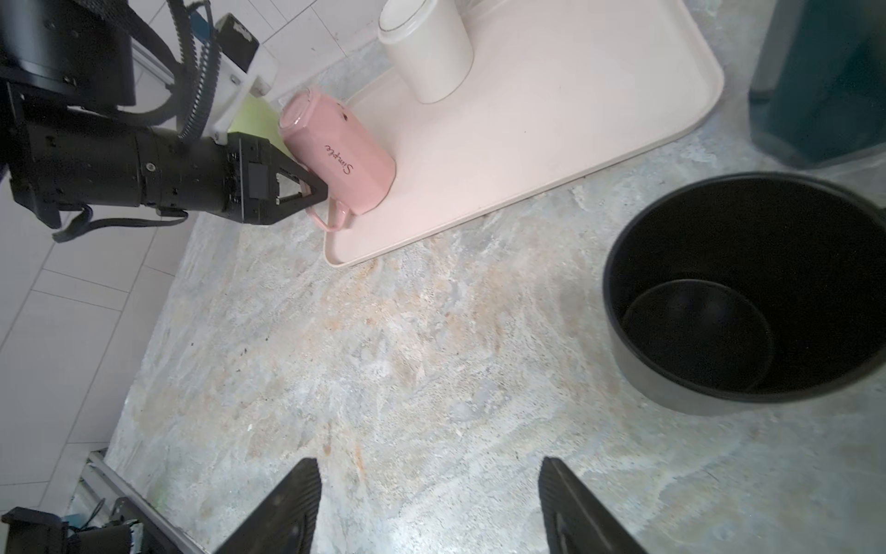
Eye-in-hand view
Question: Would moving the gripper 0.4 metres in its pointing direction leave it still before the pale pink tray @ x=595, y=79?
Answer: No

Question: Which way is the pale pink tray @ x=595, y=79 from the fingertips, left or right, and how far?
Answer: 143 millimetres right

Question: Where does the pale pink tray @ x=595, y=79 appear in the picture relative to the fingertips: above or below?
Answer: Above

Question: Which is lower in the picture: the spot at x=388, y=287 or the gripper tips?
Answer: The gripper tips

